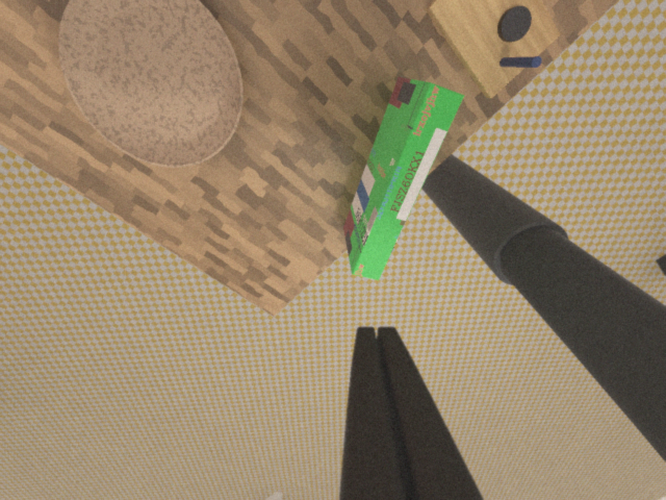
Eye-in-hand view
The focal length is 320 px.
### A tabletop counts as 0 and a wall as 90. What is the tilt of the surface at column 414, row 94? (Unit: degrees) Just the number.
90

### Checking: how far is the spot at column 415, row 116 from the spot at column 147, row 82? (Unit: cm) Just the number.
23.9

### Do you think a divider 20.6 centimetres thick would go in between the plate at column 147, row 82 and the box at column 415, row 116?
no

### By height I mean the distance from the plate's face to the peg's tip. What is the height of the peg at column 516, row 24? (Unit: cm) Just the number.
0.7

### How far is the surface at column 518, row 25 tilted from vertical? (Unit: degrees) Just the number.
90

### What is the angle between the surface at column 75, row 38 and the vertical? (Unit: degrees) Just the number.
51

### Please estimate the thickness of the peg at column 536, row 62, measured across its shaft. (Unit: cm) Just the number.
0.8

